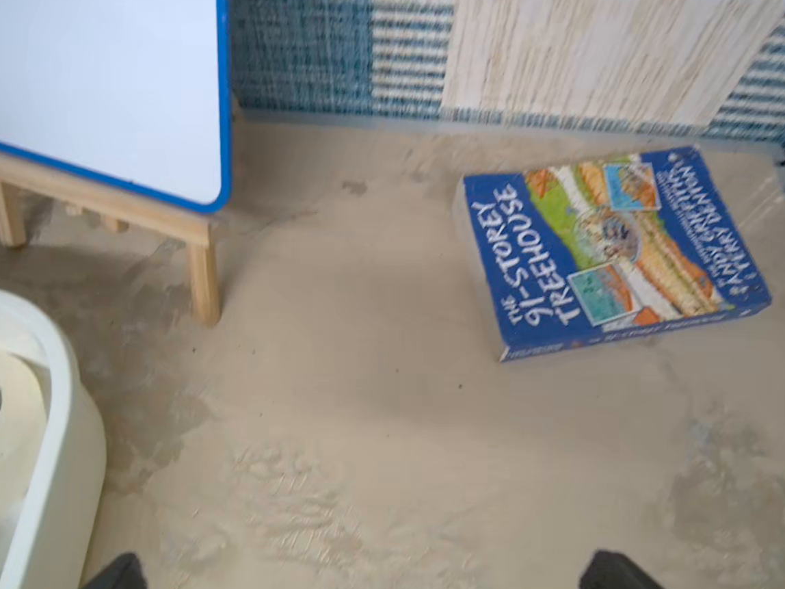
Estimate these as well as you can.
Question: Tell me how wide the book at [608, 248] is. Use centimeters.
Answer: 13.5 cm

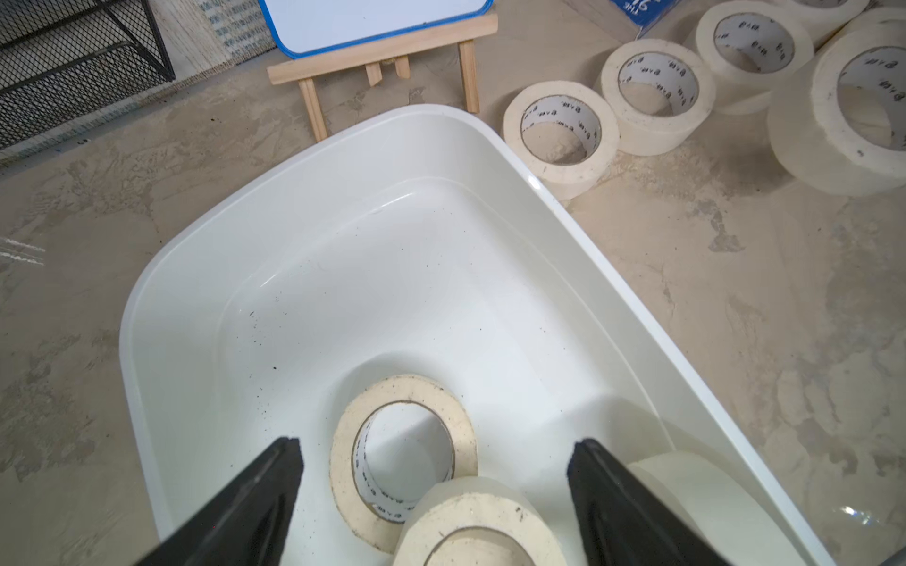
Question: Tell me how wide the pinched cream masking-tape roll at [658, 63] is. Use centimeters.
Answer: 11.0 cm

